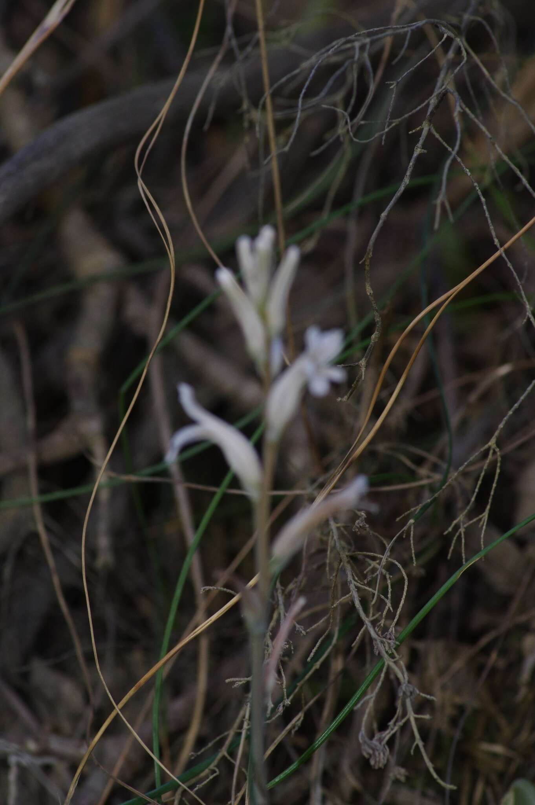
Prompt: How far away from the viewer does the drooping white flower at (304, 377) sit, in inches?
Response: 4.0 in

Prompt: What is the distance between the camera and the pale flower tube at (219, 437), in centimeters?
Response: 10.4 cm

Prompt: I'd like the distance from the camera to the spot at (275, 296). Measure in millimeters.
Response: 101 mm

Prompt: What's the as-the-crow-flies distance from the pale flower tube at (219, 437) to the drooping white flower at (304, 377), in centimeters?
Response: 1.1 cm

